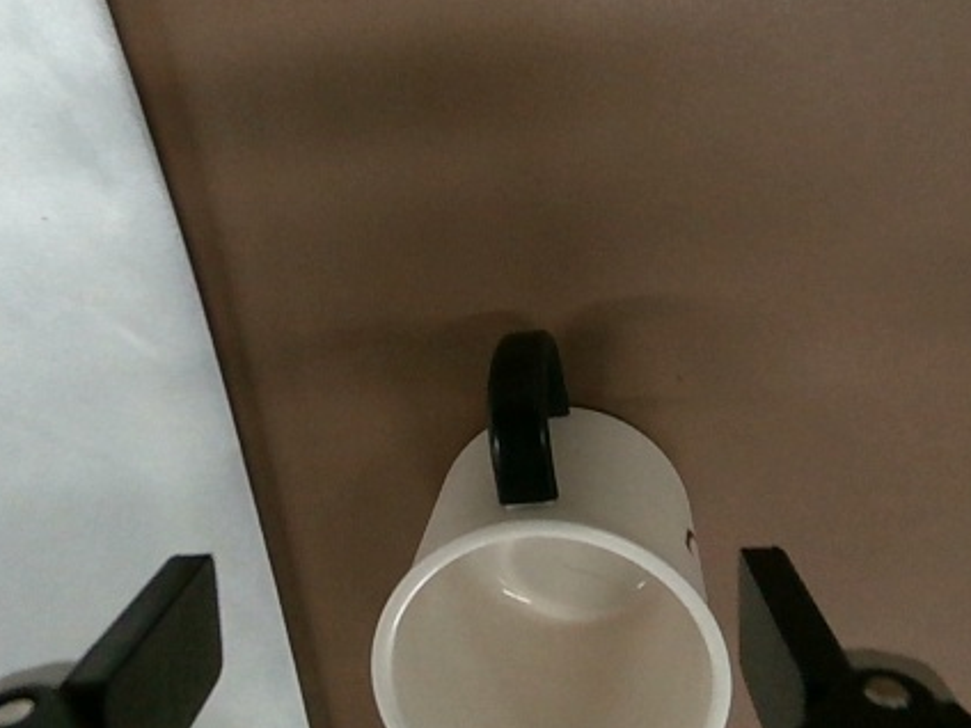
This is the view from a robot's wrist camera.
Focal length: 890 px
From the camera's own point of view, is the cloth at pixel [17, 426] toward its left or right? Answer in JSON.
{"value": "left"}
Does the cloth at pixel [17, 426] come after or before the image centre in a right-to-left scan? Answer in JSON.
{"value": "after"}
